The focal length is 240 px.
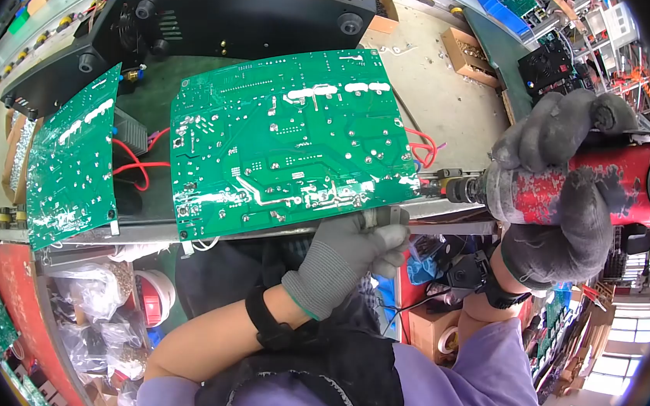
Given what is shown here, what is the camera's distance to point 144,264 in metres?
0.85

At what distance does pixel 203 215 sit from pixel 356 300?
28.0cm

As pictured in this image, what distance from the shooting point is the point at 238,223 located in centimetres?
19.2

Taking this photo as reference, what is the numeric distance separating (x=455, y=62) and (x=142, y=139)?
2.270 ft

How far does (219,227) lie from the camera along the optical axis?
0.624 feet

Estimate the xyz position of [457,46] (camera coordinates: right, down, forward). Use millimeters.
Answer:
(357, -411, 455)

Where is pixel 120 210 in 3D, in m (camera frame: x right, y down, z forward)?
(-0.246, 0.011, 0.208)

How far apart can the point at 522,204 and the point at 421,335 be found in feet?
2.85

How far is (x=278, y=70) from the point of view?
0.21 m

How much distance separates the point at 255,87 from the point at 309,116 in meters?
0.06

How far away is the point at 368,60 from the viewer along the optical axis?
0.718 feet

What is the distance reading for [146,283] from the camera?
707 mm

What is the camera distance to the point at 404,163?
21.3 centimetres

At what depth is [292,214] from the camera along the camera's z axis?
7.75 inches

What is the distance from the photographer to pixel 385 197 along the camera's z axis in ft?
0.68

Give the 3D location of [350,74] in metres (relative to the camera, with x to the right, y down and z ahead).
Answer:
(0.027, -0.130, 0.215)

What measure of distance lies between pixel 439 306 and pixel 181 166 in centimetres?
81.6

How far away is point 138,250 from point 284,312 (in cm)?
57.0
